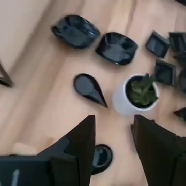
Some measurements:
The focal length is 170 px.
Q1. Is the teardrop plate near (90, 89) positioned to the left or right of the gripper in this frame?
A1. The answer is left.

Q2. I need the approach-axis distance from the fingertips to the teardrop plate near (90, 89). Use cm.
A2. I'd say 24.5 centimetres.

